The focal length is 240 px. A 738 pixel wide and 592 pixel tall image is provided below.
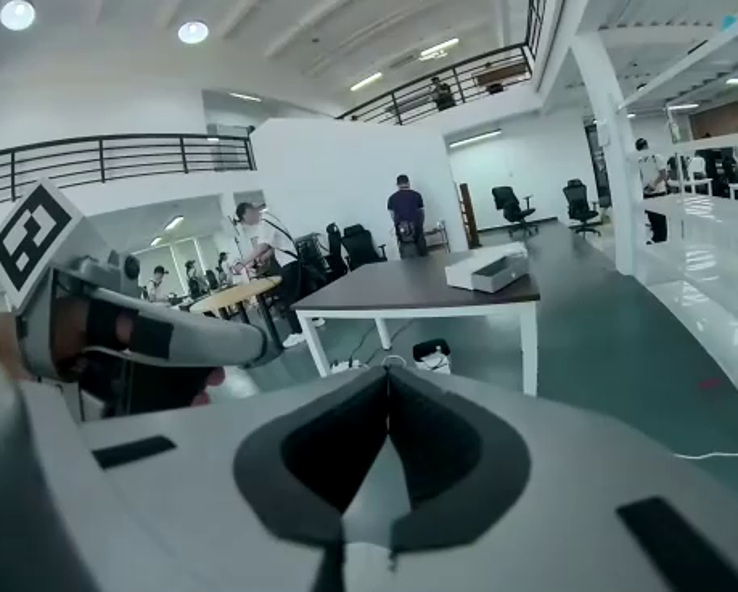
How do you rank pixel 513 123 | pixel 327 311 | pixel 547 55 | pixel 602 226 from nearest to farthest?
pixel 327 311 → pixel 547 55 → pixel 602 226 → pixel 513 123

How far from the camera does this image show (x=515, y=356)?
1522mm

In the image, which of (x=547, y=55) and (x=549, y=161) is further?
(x=549, y=161)

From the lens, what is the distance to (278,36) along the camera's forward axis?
10.874ft

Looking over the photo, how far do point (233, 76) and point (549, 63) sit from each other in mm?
5965

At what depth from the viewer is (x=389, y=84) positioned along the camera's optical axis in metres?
4.55

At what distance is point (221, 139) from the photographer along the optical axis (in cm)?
398.0

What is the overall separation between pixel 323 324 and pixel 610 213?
5874 mm

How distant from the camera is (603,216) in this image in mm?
3488

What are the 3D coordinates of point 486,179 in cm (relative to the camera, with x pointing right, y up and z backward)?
(266.5, 258.4, -465.1)

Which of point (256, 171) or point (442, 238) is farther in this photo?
point (256, 171)

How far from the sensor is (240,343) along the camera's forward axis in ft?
0.44

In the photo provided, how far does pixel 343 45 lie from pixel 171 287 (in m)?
6.73

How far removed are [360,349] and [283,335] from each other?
1296 mm

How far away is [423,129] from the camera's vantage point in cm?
283.1

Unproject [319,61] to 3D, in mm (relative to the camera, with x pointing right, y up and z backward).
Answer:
(-1406, 5730, -4286)

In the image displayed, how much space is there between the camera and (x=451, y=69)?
3.28 meters

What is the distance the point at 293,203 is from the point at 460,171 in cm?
380.0

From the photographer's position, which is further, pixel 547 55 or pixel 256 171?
pixel 256 171

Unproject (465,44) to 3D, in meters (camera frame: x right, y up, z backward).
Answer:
(2.122, 5.604, -3.373)

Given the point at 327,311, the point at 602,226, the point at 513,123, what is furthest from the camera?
the point at 513,123

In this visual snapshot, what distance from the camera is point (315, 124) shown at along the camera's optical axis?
3382mm

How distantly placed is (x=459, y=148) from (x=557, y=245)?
315.9cm
